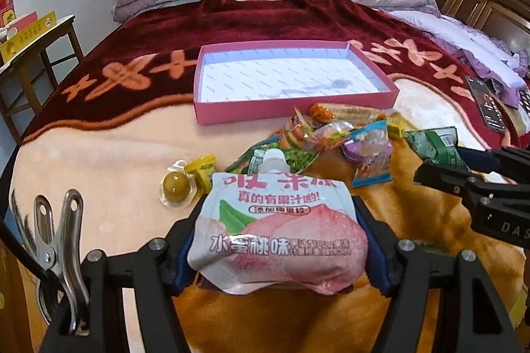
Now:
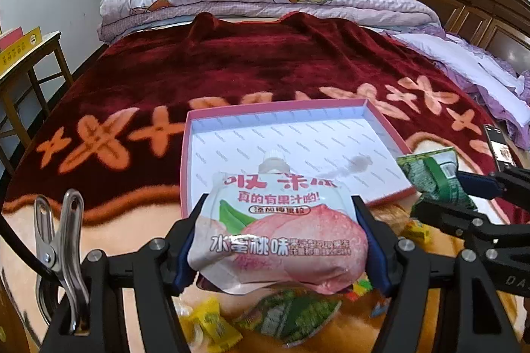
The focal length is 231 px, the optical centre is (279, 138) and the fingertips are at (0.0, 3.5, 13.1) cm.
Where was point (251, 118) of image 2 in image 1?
[252, 53]
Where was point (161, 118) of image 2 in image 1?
[178, 57]
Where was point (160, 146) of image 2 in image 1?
[177, 73]
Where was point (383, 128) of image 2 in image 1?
[364, 64]
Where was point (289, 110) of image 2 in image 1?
[283, 48]
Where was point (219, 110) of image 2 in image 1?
[226, 46]
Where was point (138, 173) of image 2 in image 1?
[158, 90]
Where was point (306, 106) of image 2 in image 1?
[298, 45]
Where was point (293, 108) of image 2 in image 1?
[287, 47]
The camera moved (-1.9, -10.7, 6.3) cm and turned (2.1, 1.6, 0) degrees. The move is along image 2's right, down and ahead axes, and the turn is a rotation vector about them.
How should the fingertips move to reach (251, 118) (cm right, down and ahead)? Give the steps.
Same point in image 1: (252, 53)
Lens distortion: too large to triangulate
Depth ≈ 32.7 cm
Right of the camera ≈ -4.1 cm
Down from the camera ≈ -2.9 cm
Offset = (right, down, depth) − fingertips = (-4.1, -2.9, 32.7) − (0.0, 3.5, 13.1) = (-4.1, -6.4, 19.6) cm
If I closed now, would that point be between the fingertips? no
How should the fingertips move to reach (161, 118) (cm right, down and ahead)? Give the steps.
Same point in image 1: (178, 57)
Lens distortion: too large to triangulate
Depth ≈ 32.0 cm
Right of the camera ≈ -18.1 cm
Down from the camera ≈ -3.1 cm
Offset = (right, down, depth) − fingertips = (-18.1, -3.1, 32.0) − (0.0, 3.5, 13.1) = (-18.1, -6.6, 18.9) cm
If I closed now, would that point be between the fingertips? no
